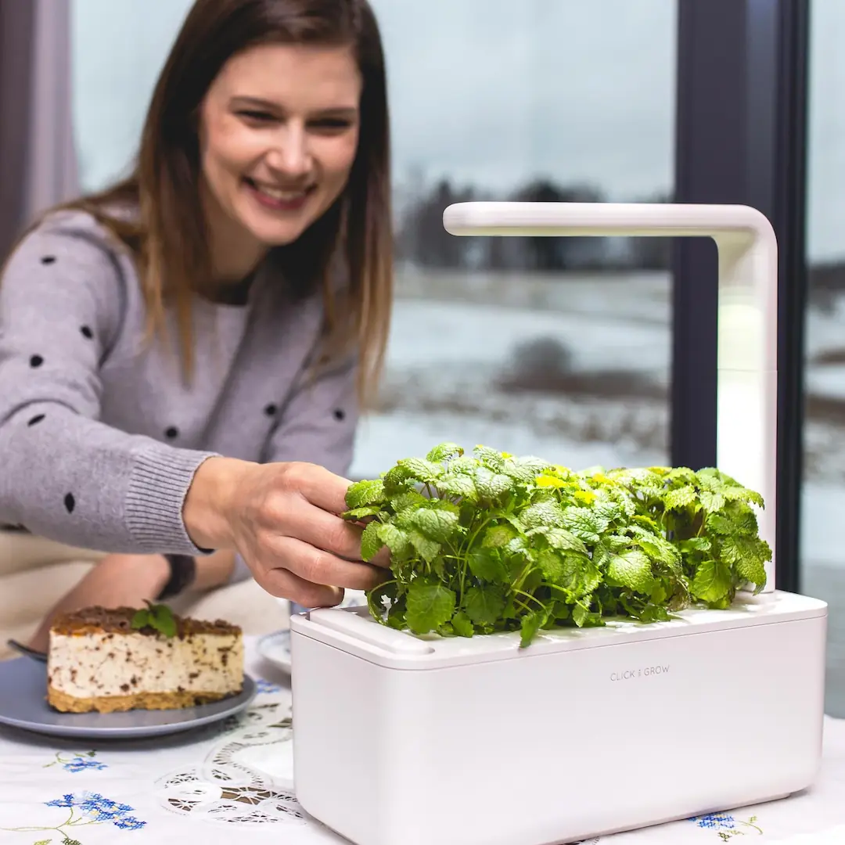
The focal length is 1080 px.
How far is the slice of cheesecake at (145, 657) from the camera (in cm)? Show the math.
Opposite edges: (46, 660), (243, 657)
Physical span: about 19.1 cm
Apparent span = sqrt((243 - 46)^2 + (660 - 657)^2) = 197 px
Distance = focal length * physical span / apparent span = 1080 * 19.1 / 197 = 104.7 cm
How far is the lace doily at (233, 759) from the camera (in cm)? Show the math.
Opposite edges: (159, 781), (292, 780)
Physical span: about 10.9 cm
Apparent span = sqrt((292 - 159)^2 + (781 - 780)^2) = 133 px
Distance = focal length * physical span / apparent span = 1080 * 10.9 / 133 = 88.5 cm
